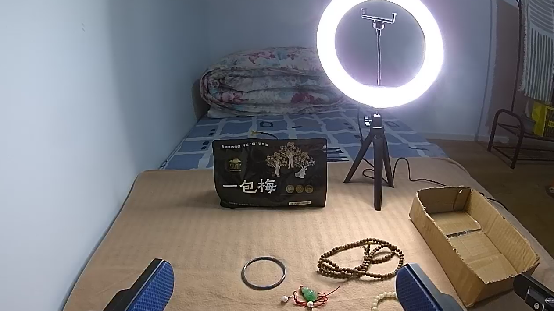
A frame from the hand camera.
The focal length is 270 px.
Q: How far apart, point to point, are the black snack bag at (x=255, y=172) and the black tripod at (x=374, y=138)?
A: 265 mm.
Q: I'm curious how wide the black snack bag at (x=255, y=172) is.
A: 141 mm.
Q: what is distance of the black snack bag at (x=255, y=172) to the camera
A: 554 mm.
